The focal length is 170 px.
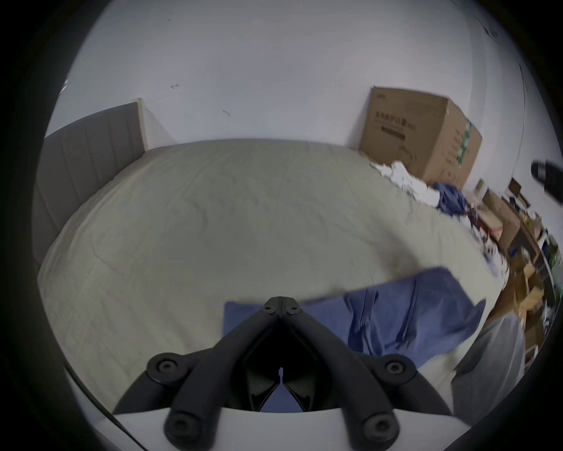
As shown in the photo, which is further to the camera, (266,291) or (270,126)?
(270,126)

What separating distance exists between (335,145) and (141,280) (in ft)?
3.906

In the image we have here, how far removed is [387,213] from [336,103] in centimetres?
86.9

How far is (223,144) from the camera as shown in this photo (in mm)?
800

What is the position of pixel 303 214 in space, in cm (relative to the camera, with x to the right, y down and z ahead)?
(4.9, -2.7, 37.5)

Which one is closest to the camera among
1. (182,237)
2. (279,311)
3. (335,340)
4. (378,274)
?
(335,340)

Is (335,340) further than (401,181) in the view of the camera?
No

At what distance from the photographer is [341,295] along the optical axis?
0.229 metres

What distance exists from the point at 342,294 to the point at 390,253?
16.4 centimetres

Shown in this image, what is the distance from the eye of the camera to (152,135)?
2.585ft

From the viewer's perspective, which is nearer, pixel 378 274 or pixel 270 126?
pixel 378 274

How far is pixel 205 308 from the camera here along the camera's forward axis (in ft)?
0.642

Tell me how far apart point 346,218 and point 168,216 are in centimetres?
42.0

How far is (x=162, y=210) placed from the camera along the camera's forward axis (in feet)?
1.120

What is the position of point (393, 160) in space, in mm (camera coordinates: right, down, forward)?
(624, -367, 748)

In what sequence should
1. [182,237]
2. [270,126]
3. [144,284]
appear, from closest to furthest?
[144,284] < [182,237] < [270,126]

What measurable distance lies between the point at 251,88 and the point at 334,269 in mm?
1033

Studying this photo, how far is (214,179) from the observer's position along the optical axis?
472 millimetres

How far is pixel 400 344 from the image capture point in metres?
0.150

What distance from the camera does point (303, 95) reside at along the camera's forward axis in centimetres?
80.7

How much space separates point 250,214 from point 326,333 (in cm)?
31.5

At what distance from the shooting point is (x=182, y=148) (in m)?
0.768

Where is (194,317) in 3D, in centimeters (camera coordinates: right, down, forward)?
(-11.8, 12.3, 18.3)
